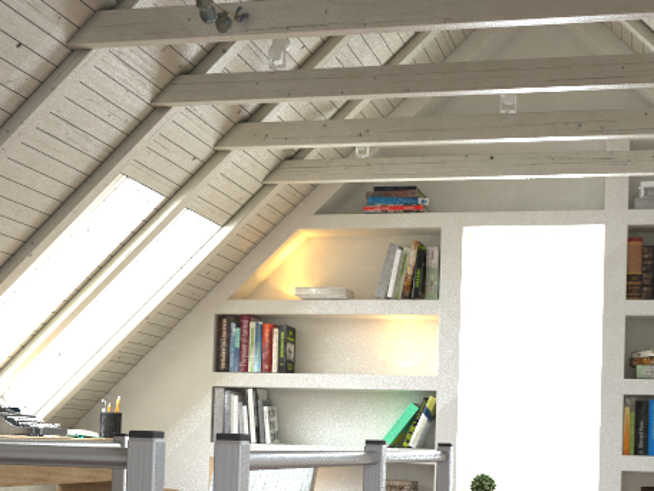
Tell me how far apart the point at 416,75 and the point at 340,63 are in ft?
3.51

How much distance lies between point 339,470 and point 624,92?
210 cm

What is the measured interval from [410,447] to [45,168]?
7.70 ft

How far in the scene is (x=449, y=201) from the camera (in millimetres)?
5794

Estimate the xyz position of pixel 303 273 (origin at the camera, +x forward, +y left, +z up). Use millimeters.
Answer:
(5911, 111, -135)

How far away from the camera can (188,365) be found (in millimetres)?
5763

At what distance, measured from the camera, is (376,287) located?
5812mm

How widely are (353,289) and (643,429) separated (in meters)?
1.46

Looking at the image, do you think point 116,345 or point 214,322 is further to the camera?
point 214,322

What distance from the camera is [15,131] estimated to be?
358cm

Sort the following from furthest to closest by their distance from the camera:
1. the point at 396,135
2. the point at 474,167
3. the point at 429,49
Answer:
1. the point at 429,49
2. the point at 474,167
3. the point at 396,135

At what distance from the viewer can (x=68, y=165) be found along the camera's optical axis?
4024mm

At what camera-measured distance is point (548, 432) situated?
5673mm

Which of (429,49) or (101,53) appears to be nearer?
(101,53)

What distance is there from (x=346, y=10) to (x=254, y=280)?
8.71 ft

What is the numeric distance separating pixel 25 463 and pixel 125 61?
2.56 meters

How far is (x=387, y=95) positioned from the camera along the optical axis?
392 cm

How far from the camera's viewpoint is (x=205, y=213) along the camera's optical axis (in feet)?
16.7

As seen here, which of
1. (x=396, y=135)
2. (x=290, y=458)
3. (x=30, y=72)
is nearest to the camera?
(x=290, y=458)

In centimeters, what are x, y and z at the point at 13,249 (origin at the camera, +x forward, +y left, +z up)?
(416, 103, -2)

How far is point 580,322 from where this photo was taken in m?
5.67

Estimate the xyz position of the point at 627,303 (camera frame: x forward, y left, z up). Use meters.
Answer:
(5.33, -1.26, -0.25)

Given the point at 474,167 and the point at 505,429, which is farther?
the point at 505,429
